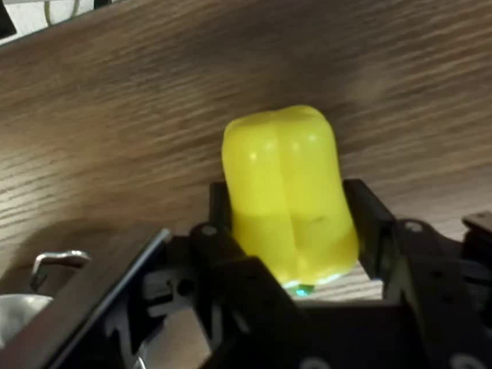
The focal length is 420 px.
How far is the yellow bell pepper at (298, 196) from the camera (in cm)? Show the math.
True span: about 3.6 cm
Edges: (232, 212), (342, 187)
Apparent span = sqrt((342 - 232)^2 + (212 - 187)^2) = 113 px
Depth = focal length * true span / apparent span = 420 * 3.6 / 113 = 13.4 cm
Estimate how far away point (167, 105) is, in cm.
17.0
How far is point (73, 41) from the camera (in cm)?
16.3
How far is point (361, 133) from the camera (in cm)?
16.8
